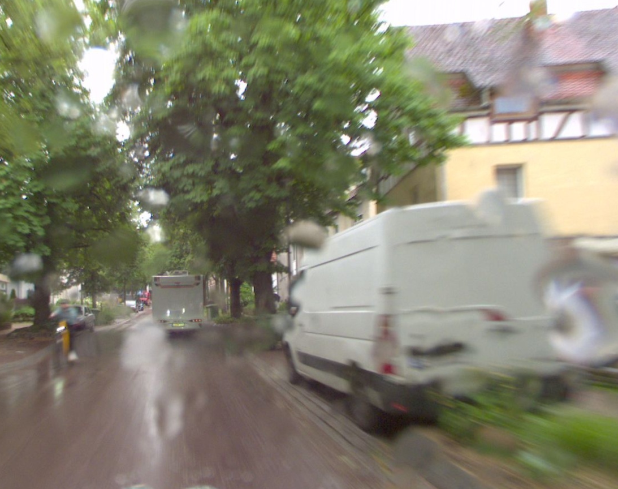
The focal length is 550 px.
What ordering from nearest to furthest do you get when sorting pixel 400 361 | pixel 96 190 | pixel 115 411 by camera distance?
pixel 400 361, pixel 115 411, pixel 96 190

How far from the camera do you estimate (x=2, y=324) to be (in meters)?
24.4

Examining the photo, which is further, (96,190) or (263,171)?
(96,190)

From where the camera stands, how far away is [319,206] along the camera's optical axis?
2359 centimetres

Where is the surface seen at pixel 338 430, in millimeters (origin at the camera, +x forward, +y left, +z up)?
(6488, -280, -2132)

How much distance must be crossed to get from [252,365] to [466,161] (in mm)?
9571

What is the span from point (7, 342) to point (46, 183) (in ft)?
19.7

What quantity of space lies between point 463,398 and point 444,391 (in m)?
0.20

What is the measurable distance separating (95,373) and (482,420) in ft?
27.9

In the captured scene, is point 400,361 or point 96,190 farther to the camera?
point 96,190

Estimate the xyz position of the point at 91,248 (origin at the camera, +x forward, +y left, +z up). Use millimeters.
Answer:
(27416, 11595, -91)

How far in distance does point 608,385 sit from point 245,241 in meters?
13.6

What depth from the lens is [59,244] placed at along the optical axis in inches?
874

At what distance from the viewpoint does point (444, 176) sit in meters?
18.1

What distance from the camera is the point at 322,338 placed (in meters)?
7.94

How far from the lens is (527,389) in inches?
243

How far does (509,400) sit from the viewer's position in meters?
5.72

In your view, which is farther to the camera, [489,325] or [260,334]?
[260,334]

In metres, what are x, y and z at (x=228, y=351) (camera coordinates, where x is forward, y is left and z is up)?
(15.89, 2.43, -3.09)

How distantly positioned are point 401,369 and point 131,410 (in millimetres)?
3594

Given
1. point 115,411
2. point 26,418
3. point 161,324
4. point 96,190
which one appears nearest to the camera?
point 26,418

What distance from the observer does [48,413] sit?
6.74 metres

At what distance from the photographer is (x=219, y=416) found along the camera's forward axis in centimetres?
699
